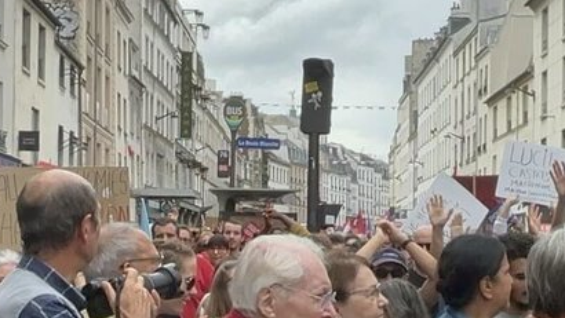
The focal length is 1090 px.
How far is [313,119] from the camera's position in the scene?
843 cm

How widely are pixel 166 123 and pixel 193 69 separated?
9082mm

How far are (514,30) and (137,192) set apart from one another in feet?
80.4

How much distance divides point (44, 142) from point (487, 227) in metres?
24.9

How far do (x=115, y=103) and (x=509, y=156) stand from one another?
38416 millimetres

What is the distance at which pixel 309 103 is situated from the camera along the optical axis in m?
8.52

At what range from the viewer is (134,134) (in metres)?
51.6

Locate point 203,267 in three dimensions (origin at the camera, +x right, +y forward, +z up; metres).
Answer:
(-0.78, 10.79, -1.07)

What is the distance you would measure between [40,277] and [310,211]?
5389 mm

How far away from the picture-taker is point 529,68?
155ft

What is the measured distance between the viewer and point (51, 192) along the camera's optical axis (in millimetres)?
3858

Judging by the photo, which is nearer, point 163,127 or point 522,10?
point 522,10

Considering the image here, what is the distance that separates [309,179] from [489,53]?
161 feet

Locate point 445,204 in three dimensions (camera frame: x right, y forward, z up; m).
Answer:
(1.41, 9.33, -0.39)

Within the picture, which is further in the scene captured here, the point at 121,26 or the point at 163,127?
the point at 163,127

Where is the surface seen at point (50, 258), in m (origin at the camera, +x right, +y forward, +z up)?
(-0.80, 3.83, -0.35)

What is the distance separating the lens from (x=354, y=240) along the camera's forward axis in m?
12.3

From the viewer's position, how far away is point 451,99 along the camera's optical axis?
70.5 meters

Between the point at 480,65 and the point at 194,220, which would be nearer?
the point at 194,220

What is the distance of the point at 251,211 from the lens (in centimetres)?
1728

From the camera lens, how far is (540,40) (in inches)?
1799
